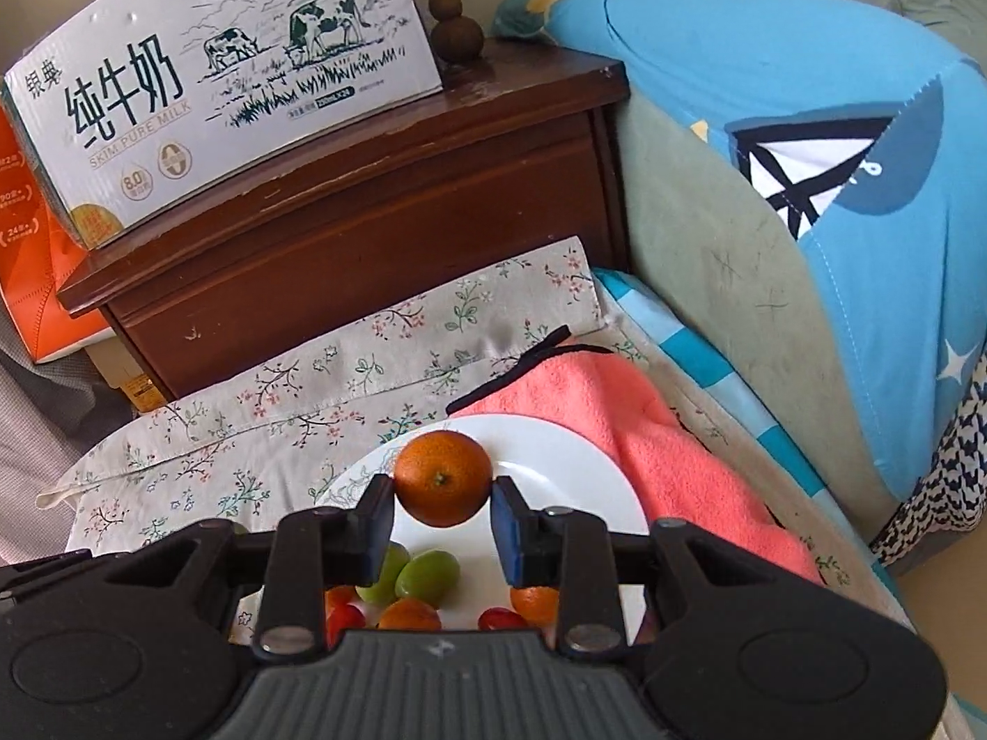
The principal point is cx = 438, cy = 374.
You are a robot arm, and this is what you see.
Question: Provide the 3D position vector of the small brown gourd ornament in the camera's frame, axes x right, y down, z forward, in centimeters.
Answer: [1.7, -34.4, 46.4]

